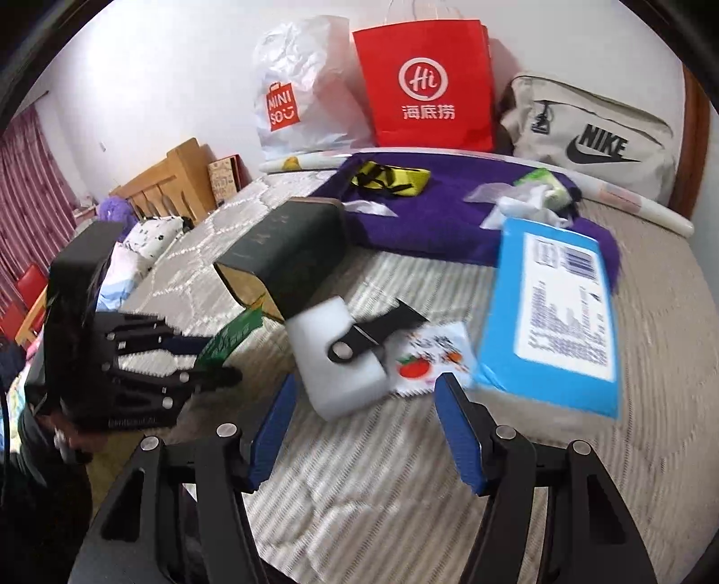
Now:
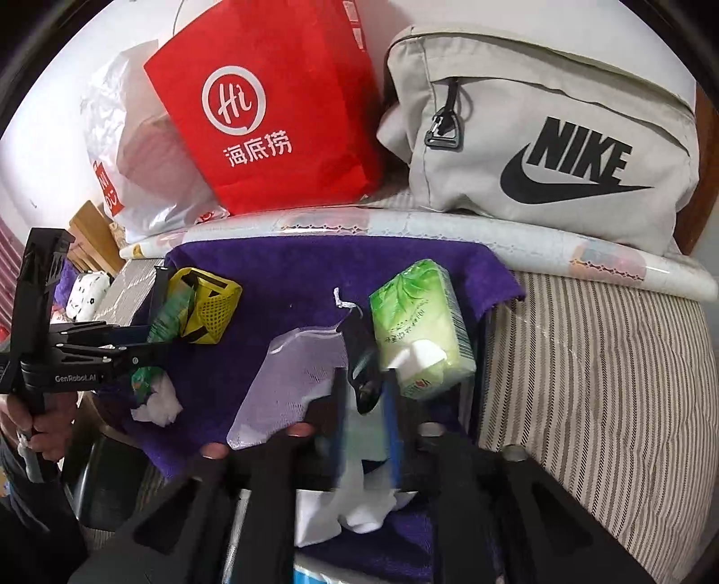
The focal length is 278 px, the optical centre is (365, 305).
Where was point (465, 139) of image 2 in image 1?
[550, 129]
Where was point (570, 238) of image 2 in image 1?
[600, 181]
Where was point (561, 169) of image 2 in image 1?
[593, 148]
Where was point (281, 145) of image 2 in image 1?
[448, 113]
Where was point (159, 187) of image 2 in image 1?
[337, 116]
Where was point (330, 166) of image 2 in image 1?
[473, 132]
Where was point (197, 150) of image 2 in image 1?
[378, 101]
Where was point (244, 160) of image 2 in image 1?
[416, 116]
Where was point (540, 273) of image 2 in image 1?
[587, 198]
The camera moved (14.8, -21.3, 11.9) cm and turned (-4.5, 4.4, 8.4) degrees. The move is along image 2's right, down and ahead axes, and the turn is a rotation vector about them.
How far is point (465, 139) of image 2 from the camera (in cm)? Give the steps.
In image 1: (550, 129)
Lens distortion: too large to triangulate
Depth by eye ≈ 17.6 cm
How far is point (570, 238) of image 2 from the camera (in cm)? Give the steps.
In image 1: (600, 181)
Lens distortion: too large to triangulate
Depth by eye ≈ 16.7 cm
